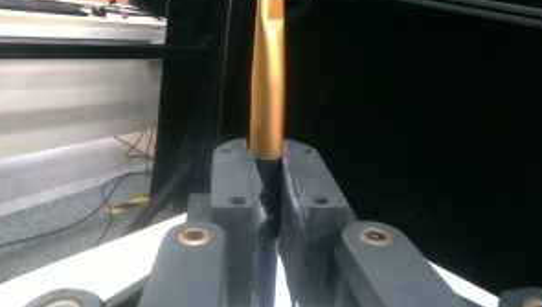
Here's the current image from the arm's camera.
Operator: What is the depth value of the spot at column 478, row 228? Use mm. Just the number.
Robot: 1188
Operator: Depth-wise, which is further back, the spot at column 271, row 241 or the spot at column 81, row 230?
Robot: spot at column 81, row 230
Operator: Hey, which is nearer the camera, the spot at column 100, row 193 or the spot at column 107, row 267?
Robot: spot at column 107, row 267
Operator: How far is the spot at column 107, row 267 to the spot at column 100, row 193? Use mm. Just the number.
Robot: 1449
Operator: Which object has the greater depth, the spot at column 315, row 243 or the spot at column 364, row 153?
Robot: spot at column 364, row 153
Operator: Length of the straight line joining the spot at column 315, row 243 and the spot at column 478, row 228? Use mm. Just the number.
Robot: 1261
